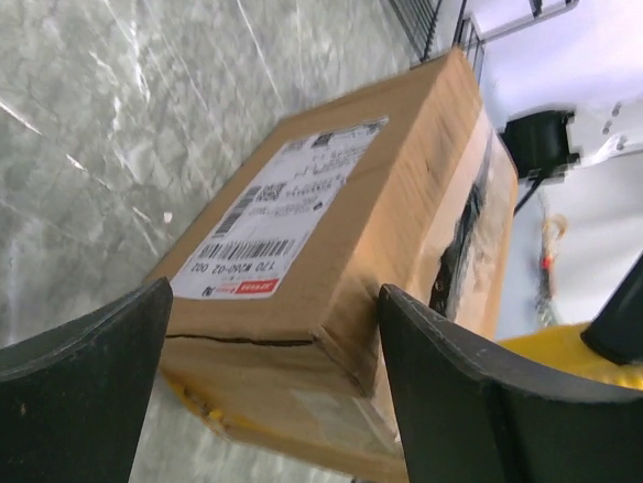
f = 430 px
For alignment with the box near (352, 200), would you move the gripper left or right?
Should be right.

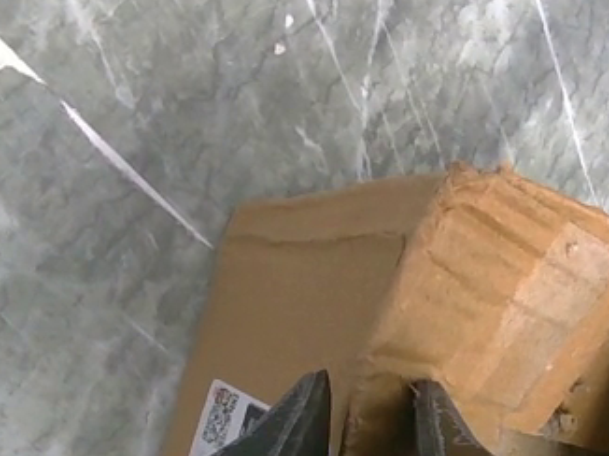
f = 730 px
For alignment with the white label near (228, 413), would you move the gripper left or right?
Should be left.

